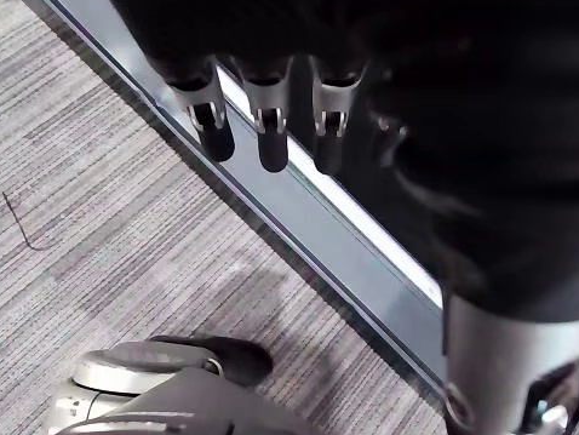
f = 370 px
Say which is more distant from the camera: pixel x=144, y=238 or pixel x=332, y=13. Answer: Between pixel x=144, y=238 and pixel x=332, y=13, the greater distance from the camera belongs to pixel x=144, y=238.
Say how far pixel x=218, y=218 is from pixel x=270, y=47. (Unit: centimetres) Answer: Pixel x=218, y=218 and pixel x=270, y=47 sit about 52.1 cm from each other.
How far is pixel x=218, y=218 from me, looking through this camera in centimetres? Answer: From where the picture was taken, pixel x=218, y=218 is about 59.5 cm away.
